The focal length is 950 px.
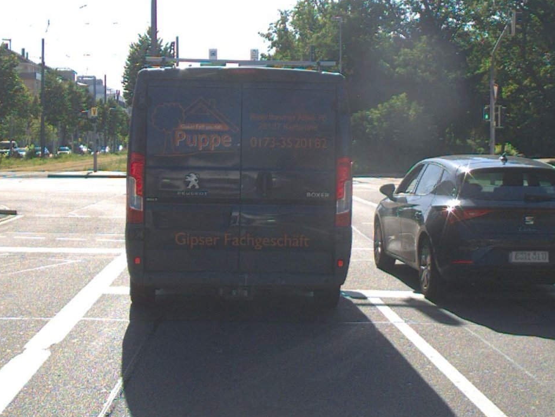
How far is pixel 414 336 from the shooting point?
7731 millimetres

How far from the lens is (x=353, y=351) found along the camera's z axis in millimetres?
7251

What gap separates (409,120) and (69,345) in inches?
1824

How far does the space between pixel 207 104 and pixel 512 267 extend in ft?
10.9

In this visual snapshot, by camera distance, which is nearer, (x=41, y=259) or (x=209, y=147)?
(x=209, y=147)

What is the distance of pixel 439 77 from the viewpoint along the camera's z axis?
6340cm

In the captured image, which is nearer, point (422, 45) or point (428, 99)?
point (422, 45)

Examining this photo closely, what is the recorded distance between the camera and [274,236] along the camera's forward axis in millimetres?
8243

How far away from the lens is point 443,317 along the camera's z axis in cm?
895

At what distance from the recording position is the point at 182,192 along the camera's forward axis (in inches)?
320

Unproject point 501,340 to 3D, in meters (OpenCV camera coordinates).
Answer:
(1.80, 1.01, 7.79)

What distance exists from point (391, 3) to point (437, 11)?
217 inches

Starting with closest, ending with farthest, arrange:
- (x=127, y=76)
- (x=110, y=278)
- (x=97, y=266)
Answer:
1. (x=110, y=278)
2. (x=97, y=266)
3. (x=127, y=76)

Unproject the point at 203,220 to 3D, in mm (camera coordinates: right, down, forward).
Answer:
(-650, 100, 8328)

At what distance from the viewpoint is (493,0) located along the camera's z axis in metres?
69.8

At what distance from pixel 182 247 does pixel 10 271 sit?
4073mm

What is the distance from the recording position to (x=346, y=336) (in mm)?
7788

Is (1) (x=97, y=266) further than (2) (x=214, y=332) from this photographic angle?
Yes

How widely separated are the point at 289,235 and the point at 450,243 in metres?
1.97

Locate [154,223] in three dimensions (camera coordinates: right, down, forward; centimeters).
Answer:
(-106, 12, 819)

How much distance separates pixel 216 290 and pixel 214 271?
44 cm

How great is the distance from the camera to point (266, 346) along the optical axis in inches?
296

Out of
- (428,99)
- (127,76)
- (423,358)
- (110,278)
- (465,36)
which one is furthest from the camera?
(465,36)
